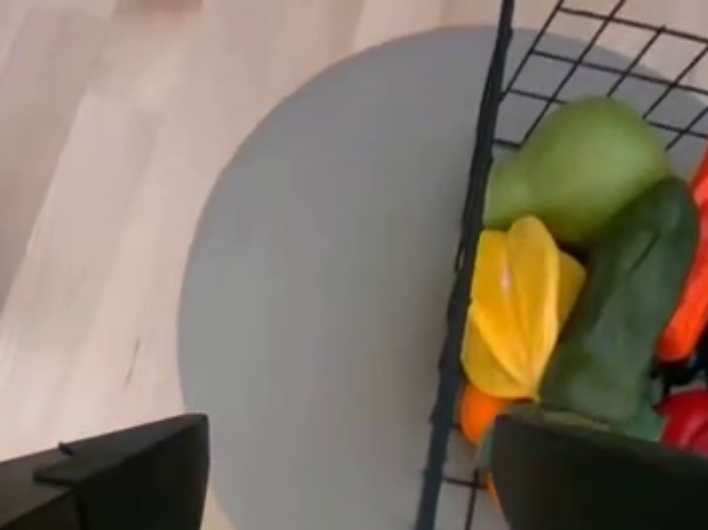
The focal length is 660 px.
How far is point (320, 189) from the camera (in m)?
0.37
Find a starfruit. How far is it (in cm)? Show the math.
Position in the image: (524, 286)
Edge pixels: (507, 398), (538, 220)
Span in pixels = sqrt((538 - 507)**2 + (398 - 220)**2) = 181 px
Physical span ~ 8.8 cm
Depth = focal length * physical span / span in pixels = 660 * 8.8 / 181 = 32.1 cm
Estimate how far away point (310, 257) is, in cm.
36.5
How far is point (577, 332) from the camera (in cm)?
27.0
